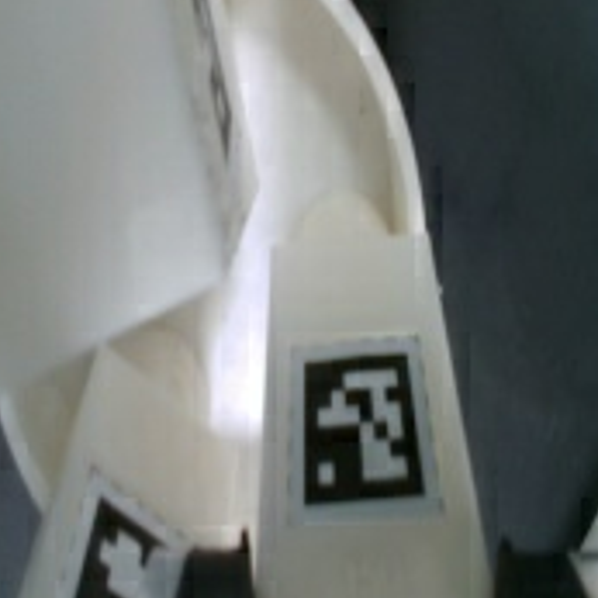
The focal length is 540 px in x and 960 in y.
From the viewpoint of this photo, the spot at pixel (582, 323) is 180 millimetres away.
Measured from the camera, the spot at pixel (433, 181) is 161 millimetres away.
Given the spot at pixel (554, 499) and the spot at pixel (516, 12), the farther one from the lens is the spot at pixel (554, 499).
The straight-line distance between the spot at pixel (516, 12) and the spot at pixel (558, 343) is 67 millimetres.
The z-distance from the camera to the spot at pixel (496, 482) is 191 millimetres.
